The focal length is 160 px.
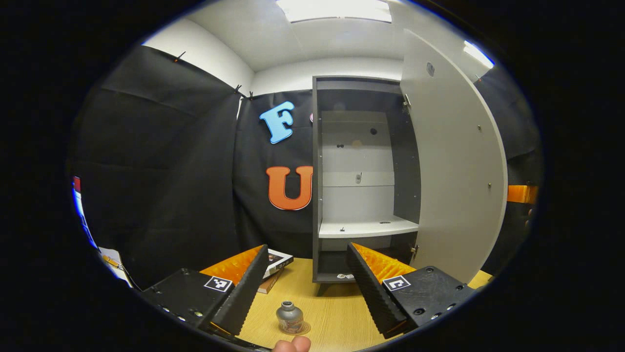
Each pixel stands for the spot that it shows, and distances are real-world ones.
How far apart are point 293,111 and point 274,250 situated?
1.048 meters

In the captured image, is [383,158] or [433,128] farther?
[383,158]

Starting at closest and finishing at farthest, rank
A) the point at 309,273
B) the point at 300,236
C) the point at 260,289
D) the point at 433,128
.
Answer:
1. the point at 433,128
2. the point at 260,289
3. the point at 309,273
4. the point at 300,236

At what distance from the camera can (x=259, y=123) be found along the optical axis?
1.001m

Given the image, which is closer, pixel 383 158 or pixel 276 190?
pixel 383 158

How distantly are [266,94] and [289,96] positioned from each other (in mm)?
199

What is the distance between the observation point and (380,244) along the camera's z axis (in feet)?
2.027

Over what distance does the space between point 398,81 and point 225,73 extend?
5.032ft

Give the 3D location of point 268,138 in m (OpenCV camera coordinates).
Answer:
(-0.285, -0.290, 0.975)

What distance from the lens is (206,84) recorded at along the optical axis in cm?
66.1

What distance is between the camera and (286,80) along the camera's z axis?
1353 millimetres

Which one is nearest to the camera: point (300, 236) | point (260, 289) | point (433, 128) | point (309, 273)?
point (433, 128)

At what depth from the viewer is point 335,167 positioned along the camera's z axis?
2.299ft

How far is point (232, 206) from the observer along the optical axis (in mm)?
876

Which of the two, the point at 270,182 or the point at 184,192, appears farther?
the point at 270,182

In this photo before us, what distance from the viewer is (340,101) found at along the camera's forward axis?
61.7 cm

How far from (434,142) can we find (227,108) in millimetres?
1157

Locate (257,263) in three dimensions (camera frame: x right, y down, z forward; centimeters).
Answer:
(-4.6, 8.2, 10.7)

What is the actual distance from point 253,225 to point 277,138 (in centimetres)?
64.4

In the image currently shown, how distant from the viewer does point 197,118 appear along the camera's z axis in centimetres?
66.8

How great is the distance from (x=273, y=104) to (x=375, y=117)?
74.4 centimetres

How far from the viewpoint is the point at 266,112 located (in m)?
1.007

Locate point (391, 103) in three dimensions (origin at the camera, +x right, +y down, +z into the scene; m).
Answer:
(0.362, -0.373, 0.566)
